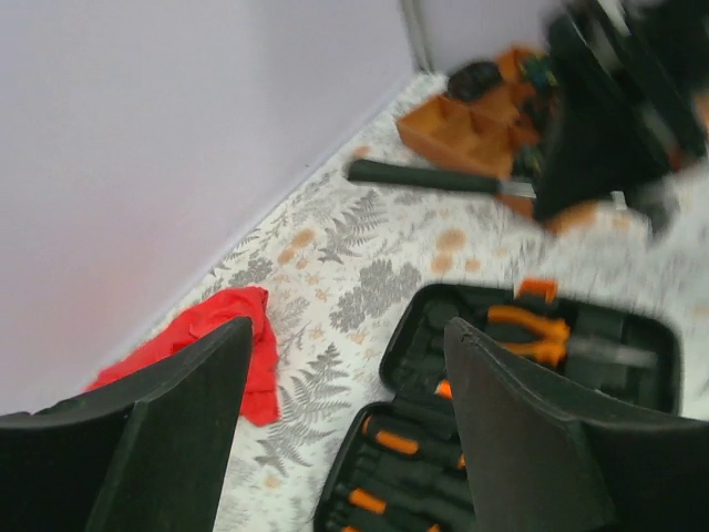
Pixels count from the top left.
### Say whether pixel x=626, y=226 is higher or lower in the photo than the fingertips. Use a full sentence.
Pixel x=626, y=226 is higher in the photo.

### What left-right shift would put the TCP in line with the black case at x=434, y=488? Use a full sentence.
Measured left/right from the fingertips, the black case sits 68 mm right.

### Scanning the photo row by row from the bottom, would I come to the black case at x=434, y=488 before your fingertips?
Yes.

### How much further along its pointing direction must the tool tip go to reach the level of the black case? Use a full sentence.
In the gripper's forward direction, the gap from the tips to the black case measures 9 mm.

